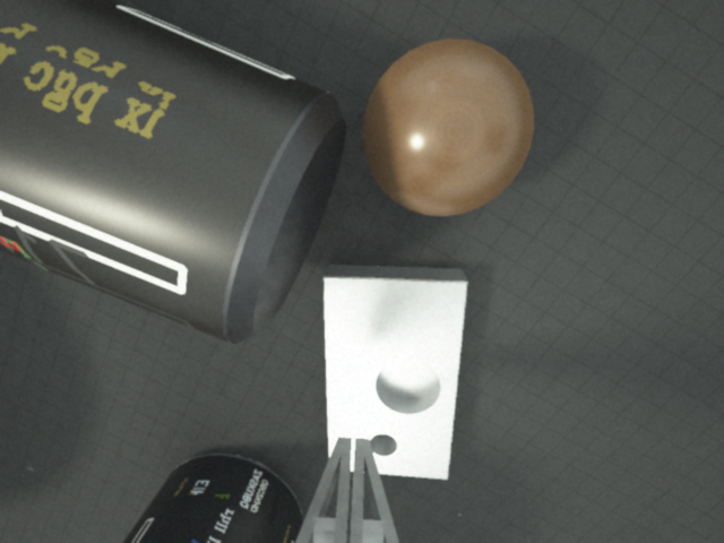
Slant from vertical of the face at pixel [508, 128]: 55°
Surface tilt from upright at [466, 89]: 67°
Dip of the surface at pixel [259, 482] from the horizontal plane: 90°
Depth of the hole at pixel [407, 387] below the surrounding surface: 0.009 metres
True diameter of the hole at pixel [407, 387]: 0.023 metres
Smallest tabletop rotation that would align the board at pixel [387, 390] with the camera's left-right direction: 90°
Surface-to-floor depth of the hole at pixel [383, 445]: 0.009 metres
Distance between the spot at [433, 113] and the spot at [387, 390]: 0.104 metres
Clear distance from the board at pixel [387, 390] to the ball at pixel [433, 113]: 0.023 metres
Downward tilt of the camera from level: 70°
